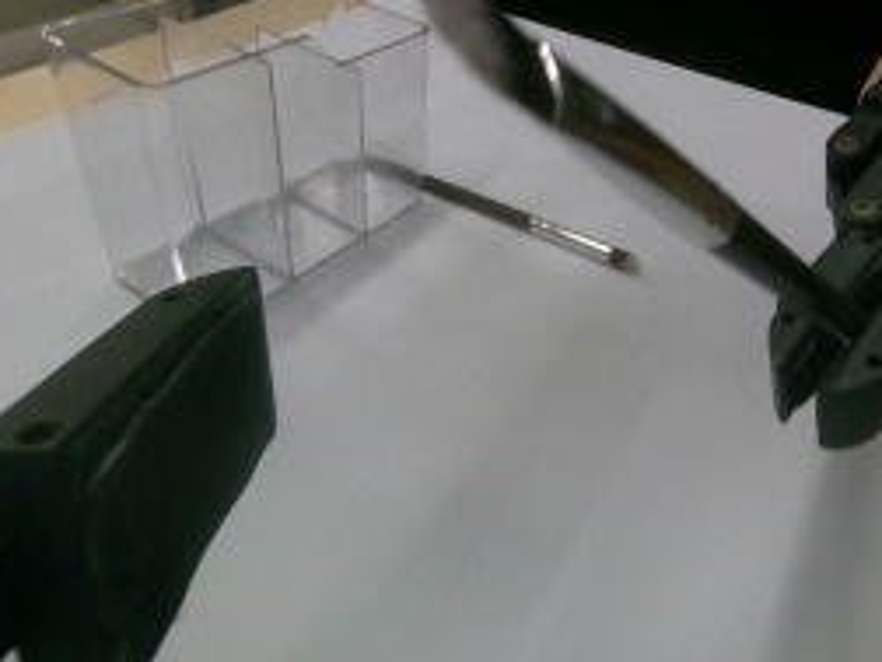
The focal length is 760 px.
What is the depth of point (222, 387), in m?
0.081
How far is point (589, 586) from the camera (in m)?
0.217
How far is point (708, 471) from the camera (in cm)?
25.5
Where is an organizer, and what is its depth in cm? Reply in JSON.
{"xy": [246, 82], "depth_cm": 24.3}
